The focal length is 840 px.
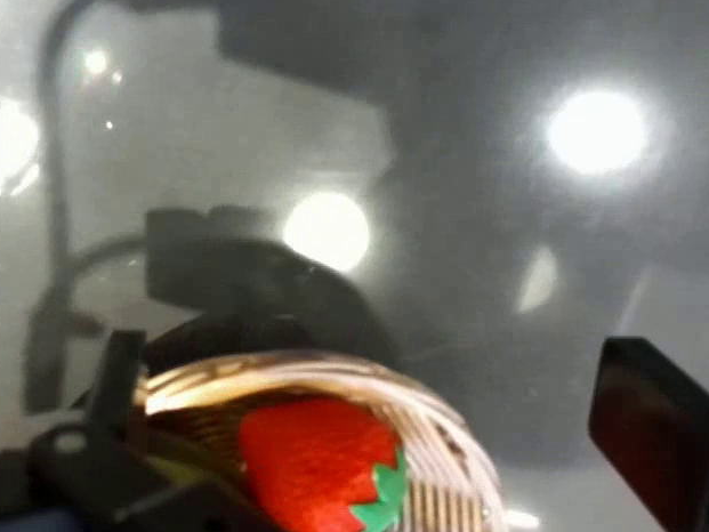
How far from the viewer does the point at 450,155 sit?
0.28 meters

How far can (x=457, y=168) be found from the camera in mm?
281

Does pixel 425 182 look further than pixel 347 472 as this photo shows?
Yes

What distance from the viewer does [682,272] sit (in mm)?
316

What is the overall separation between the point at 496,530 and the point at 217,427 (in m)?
0.09

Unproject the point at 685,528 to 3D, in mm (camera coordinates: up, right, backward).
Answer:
(-41, 51, -141)

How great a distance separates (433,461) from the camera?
10.08 inches

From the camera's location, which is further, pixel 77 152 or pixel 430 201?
pixel 430 201

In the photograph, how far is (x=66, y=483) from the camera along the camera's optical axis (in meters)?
0.10

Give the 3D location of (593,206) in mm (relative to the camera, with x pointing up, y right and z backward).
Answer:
(20, 79, -299)

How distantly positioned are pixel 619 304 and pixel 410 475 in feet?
0.34

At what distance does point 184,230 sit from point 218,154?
0.03 m

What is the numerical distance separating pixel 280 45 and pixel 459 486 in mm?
143

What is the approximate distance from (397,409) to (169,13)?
0.13m

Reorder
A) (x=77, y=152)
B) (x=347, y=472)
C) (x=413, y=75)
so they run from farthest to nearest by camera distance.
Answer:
(x=413, y=75) → (x=77, y=152) → (x=347, y=472)

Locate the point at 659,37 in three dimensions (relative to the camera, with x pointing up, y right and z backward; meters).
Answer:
(0.072, 0.094, -0.284)

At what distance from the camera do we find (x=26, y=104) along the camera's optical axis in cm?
23.9

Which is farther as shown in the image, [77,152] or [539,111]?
[539,111]

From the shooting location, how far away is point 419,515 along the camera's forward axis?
267 mm

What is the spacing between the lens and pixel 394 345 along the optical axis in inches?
11.73

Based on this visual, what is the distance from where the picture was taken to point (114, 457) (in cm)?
10.8

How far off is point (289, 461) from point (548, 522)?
15.7 cm

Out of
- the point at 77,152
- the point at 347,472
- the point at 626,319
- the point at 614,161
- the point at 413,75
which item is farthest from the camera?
the point at 626,319
